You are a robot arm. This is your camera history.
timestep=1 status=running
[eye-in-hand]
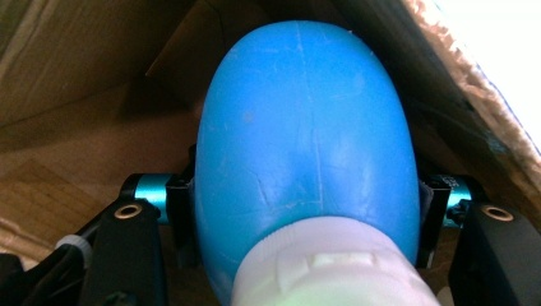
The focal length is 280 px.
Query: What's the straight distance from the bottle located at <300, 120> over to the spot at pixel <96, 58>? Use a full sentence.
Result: From the bottle located at <300, 120> to the spot at pixel <96, 58> it is 3.4 inches.
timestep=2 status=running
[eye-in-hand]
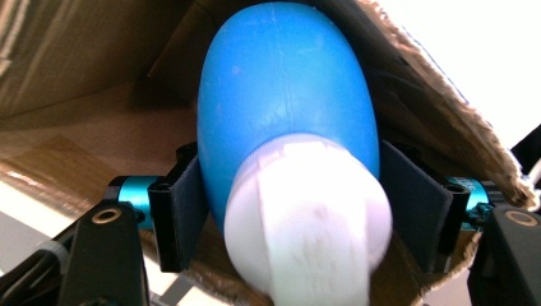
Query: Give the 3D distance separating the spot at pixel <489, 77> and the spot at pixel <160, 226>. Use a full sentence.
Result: The actual distance between the spot at pixel <489, 77> and the spot at pixel <160, 226> is close to 11.4 inches.
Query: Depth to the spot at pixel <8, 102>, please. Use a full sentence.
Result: From the lens, the spot at pixel <8, 102> is about 3.2 inches away.
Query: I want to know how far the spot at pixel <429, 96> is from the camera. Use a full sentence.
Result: By my estimate, the spot at pixel <429, 96> is 3.3 inches from the camera.
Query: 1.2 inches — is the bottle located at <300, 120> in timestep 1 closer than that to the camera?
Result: no
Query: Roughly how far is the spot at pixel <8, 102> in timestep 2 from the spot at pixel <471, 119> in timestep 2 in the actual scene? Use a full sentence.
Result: Between the spot at pixel <8, 102> in timestep 2 and the spot at pixel <471, 119> in timestep 2, the distance is 5.3 inches.
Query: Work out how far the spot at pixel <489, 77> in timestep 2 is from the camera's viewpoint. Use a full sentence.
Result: The distance from the camera to the spot at pixel <489, 77> in timestep 2 is 9.5 inches.
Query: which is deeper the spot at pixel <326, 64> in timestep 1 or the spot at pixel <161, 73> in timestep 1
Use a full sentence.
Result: Depth comparison of the spot at pixel <326, 64> in timestep 1 and the spot at pixel <161, 73> in timestep 1: the farther is the spot at pixel <161, 73> in timestep 1.
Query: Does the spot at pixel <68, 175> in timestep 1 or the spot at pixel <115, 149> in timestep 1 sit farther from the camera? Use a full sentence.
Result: Of the spot at pixel <68, 175> in timestep 1 and the spot at pixel <115, 149> in timestep 1, the one with the larger depth is the spot at pixel <115, 149> in timestep 1.
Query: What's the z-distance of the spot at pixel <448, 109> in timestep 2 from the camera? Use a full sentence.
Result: The spot at pixel <448, 109> in timestep 2 has a depth from the camera of 3.2 inches.
